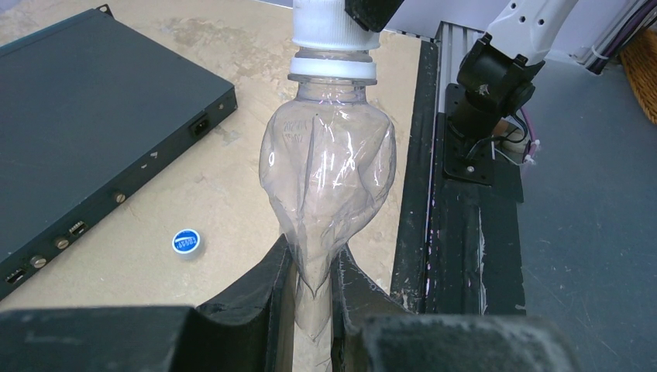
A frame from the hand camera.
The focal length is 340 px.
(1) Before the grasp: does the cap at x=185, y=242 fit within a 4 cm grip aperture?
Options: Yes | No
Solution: Yes
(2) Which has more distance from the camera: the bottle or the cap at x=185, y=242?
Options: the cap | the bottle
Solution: the cap
